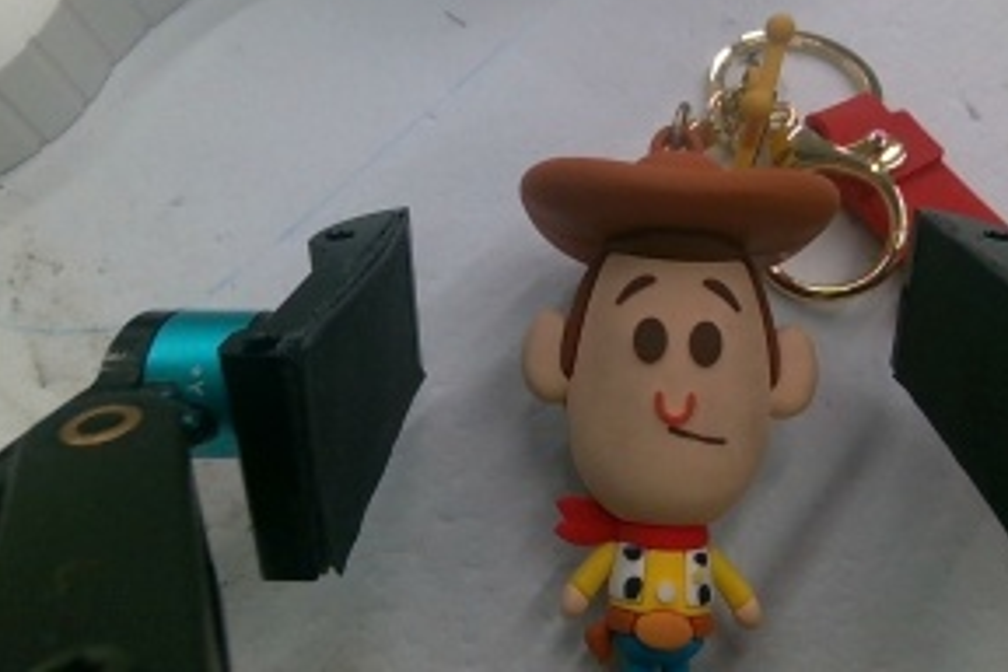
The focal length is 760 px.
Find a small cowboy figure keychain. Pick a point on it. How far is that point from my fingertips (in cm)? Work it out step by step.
Where the fingertips would meet: pixel (656, 302), depth ≈ 11.4 cm
Small cowboy figure keychain: pixel (670, 365), depth ≈ 8.6 cm
Ahead = object depth − fingertip depth = 8.6 − 11.4 = -2.8 cm
Right of the fingertips ≈ -0.1 cm
Down from the fingertips ≈ 0.5 cm
Total distance = √(ahead² + right² + down²) = √((-2.8)² + (-0.1)² + 0.5²) = 2.8 cm
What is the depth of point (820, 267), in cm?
11.8
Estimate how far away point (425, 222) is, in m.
0.12
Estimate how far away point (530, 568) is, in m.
0.10
